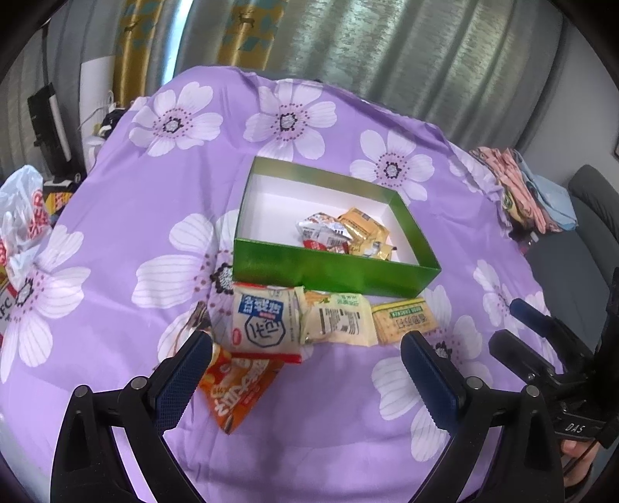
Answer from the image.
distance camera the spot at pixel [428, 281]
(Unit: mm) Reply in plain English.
Seen from the camera, the spot at pixel [428, 281] lies at a depth of 302 millimetres.
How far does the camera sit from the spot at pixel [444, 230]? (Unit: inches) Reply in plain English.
From where the picture was taken, the spot at pixel [444, 230] is about 20.1 inches away.
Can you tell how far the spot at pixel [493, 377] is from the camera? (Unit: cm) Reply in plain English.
The distance from the camera to the spot at pixel [493, 377] is 26.7 centimetres.
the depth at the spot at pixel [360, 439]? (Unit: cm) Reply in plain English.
From where the picture was taken, the spot at pixel [360, 439] is about 17.8 centimetres away.
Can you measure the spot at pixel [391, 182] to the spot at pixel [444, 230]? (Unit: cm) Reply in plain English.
The actual distance between the spot at pixel [391, 182] and the spot at pixel [444, 230] is close to 18.5 centimetres.
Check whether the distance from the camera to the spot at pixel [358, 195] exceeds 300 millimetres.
Yes.
